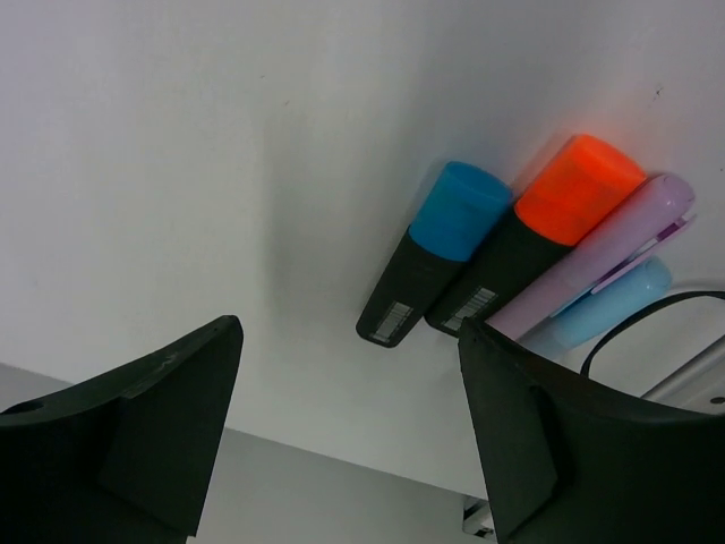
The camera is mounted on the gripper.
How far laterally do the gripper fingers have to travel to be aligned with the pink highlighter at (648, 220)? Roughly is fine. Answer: That's 10 cm to the right.
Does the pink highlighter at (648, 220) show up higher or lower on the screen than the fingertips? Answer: The pink highlighter at (648, 220) is higher in the image.
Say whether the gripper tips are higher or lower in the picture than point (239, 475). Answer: In the picture, the gripper tips appear higher than point (239, 475).
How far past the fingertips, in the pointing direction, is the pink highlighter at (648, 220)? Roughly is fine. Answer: 2 cm more.
